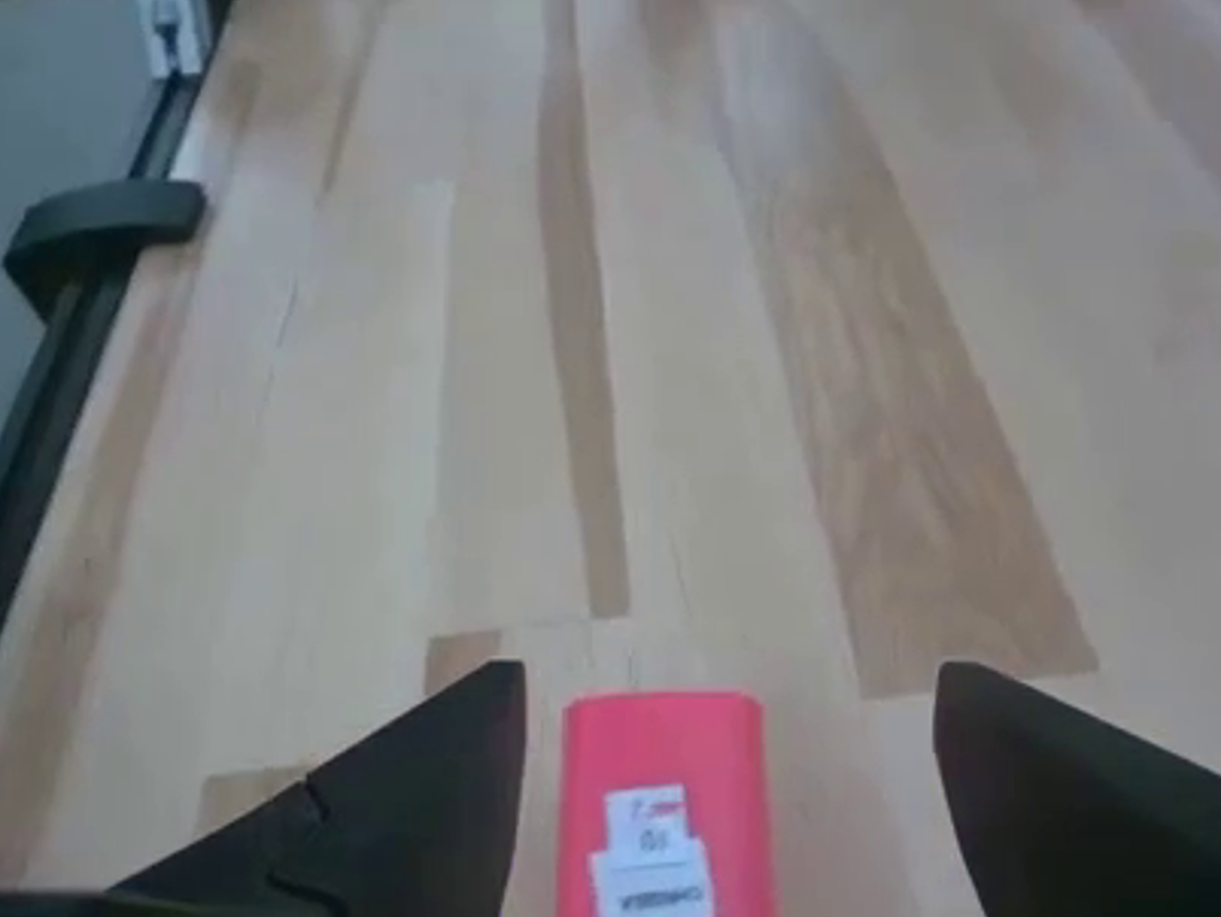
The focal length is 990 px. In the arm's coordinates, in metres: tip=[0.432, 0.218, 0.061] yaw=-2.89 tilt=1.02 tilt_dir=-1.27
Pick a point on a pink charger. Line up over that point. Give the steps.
Pink charger: at (669, 912)
Where the gripper would land: (735, 839)
Offset right in the image ~ -0.010 m
Offset up in the image ~ -0.011 m
Image right, in the arm's axes = (cos(yaw), sin(yaw)) = (cos(-2.89), sin(-2.89)) = (-0.969, -0.249)
Image up, in the arm's axes = (-sin(yaw), cos(yaw)) = (0.249, -0.969)
Move = offset right * image right + offset up * image up = -0.010 * (-0.969, -0.249) + (-0.011) * (0.249, -0.969) = (0.007, 0.013) m
Target = tip + move = (0.432, 0.218) + (0.007, 0.013) = (0.439, 0.231) m
Distance to move = sqrt(0.007**2 + 0.013**2) = 0.015 m
Lined up before moving (within 0.02 m)? 0.015 < 0.02, so yes
